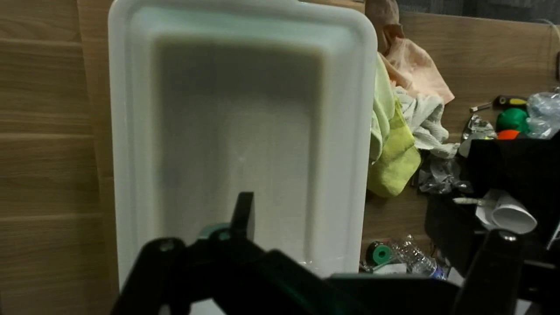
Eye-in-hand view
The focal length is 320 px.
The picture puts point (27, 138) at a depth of 61.0 cm.
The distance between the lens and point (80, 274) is 67.9 cm.
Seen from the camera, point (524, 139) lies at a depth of 76.1 cm.
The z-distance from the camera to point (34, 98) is 60.2 cm.
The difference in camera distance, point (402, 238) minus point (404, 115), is 15.4 cm.
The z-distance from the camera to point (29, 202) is 63.2 cm.
